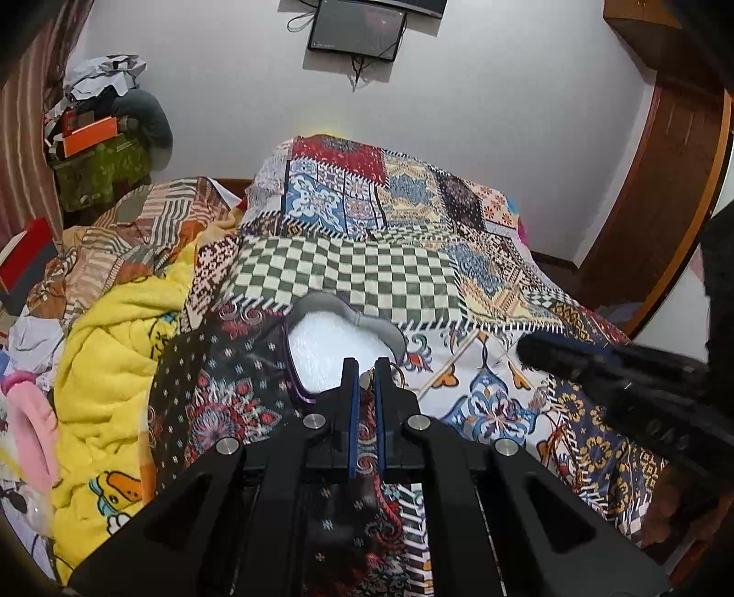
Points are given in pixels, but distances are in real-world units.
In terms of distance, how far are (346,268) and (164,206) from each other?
2.458 feet

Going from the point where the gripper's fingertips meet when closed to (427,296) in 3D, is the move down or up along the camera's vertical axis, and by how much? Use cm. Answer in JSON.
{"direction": "up", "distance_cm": 3.4}

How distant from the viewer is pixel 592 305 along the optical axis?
65.19 inches

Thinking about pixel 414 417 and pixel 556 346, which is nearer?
pixel 414 417

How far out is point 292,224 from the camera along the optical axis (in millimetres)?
454

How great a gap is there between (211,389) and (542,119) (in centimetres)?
188.1

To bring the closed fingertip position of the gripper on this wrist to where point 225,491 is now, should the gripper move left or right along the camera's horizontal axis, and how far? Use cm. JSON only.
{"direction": "left", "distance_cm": 3.3}

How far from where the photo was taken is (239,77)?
937mm

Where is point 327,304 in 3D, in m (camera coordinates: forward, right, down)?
(0.248, -0.036, 0.008)

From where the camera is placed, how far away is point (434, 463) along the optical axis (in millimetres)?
61

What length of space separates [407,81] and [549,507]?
4.925 feet

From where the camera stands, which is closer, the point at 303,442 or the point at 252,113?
the point at 303,442

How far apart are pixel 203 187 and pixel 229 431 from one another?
2.725 feet

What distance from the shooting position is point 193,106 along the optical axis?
3.200 feet

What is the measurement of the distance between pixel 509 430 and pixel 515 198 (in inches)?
68.71

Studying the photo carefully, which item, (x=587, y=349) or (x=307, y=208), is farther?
(x=307, y=208)

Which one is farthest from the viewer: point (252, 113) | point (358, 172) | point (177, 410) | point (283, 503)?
point (252, 113)

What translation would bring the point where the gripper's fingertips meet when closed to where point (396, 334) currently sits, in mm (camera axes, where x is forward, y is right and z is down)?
(105, 23, -2)

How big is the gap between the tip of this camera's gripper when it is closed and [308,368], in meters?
0.09

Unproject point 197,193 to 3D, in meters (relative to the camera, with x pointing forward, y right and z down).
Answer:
(0.728, -0.540, -0.324)

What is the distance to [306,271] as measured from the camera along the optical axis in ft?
0.95

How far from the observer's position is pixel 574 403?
0.25 meters

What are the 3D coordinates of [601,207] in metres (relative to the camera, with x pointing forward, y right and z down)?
(1.588, 1.853, -0.701)

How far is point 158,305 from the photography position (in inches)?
11.20

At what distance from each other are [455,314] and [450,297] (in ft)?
0.06

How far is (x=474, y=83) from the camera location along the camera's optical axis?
1.07 meters

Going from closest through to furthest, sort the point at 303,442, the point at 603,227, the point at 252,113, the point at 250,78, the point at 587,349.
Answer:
the point at 303,442 < the point at 587,349 < the point at 250,78 < the point at 252,113 < the point at 603,227
